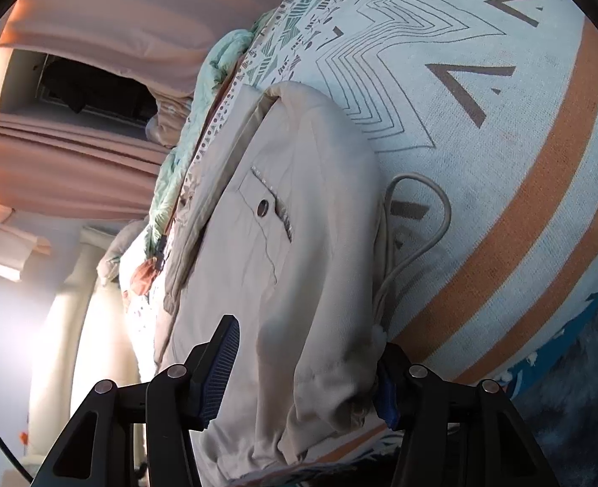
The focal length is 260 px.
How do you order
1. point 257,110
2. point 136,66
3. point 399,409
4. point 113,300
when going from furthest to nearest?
point 113,300, point 136,66, point 257,110, point 399,409

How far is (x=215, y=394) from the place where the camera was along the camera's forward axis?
7.6 centimetres

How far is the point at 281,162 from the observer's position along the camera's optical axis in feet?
0.66

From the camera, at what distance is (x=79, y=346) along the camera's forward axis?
95.8 centimetres

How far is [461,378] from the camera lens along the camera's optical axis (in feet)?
0.26

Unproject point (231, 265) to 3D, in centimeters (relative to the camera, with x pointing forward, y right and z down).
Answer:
(24.2, -6.4, 2.1)

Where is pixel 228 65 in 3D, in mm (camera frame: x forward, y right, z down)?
(876, -286, -742)

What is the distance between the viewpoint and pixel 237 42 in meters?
0.88

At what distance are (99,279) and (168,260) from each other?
40.29 inches

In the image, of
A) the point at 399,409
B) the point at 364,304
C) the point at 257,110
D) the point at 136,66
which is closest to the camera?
the point at 399,409

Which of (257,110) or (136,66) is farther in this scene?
(136,66)

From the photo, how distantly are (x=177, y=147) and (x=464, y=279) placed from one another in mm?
1622

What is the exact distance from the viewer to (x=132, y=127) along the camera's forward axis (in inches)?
59.09

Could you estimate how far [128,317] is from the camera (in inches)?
41.03

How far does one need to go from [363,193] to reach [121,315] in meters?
1.62

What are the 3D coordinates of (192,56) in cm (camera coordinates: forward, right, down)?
(110.9, -58.9, -106.2)

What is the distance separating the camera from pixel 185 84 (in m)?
1.21

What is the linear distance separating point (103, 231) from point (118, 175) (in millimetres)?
519

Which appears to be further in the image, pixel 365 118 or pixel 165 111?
pixel 165 111

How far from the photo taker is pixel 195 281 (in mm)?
357

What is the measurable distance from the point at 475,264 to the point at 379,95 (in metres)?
0.10

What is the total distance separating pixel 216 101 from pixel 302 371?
1058mm

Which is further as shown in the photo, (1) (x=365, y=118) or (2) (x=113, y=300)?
(2) (x=113, y=300)
